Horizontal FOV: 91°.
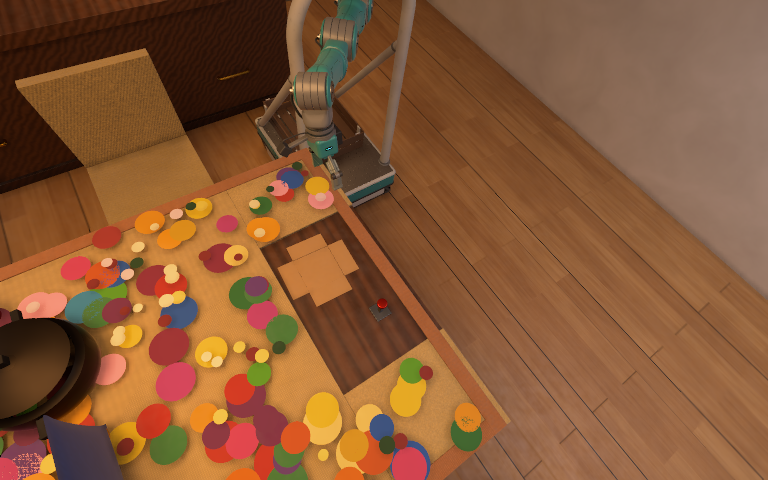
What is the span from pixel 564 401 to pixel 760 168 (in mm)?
1767

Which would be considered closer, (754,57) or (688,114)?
(754,57)

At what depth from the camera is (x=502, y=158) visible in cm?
284.3

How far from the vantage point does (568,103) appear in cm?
302.0

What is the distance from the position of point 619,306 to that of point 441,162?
147.5 centimetres

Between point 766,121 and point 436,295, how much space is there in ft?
6.70

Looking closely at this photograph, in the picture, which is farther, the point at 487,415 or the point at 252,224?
the point at 252,224

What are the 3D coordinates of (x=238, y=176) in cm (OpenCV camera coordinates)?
(-58.8, -25.7, 153.6)

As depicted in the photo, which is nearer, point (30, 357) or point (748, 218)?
point (30, 357)

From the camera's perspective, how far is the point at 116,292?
1.25 meters

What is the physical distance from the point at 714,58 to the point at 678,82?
209 millimetres

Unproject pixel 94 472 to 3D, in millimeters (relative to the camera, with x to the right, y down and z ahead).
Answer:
(-675, 542, 886)

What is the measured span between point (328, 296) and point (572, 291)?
169.5 cm

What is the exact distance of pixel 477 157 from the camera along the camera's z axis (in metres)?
2.82

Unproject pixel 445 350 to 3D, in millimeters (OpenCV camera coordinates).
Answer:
(206, 370, 1275)

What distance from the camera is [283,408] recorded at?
1.14 m

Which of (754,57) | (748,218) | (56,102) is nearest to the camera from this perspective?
(56,102)

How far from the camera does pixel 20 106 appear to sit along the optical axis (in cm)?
199.7

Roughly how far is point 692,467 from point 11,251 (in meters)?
3.78

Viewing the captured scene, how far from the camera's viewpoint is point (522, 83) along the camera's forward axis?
3.30 m

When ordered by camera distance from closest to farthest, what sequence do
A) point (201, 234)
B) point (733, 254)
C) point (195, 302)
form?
1. point (195, 302)
2. point (201, 234)
3. point (733, 254)

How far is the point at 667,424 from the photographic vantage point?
2.01m

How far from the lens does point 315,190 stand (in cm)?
153.6
